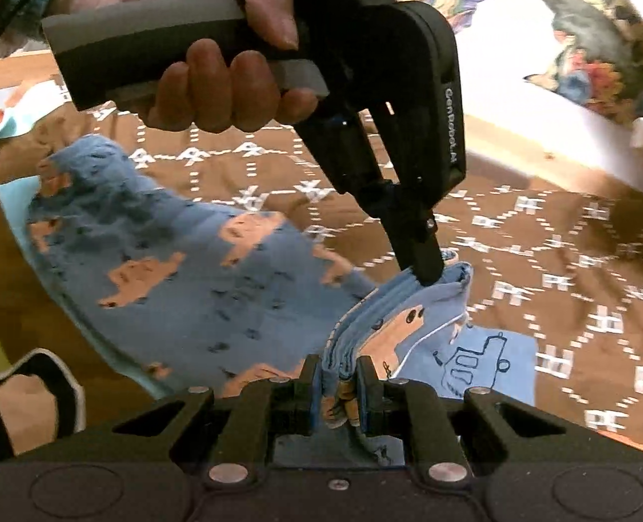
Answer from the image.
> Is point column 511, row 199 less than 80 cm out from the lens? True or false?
True
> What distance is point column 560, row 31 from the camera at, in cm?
About 44.2 cm
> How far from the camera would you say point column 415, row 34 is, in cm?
About 12.4 cm
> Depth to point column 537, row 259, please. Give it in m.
About 0.376 m
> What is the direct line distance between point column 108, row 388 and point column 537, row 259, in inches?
About 17.0 in
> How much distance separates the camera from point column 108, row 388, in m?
About 0.209 m
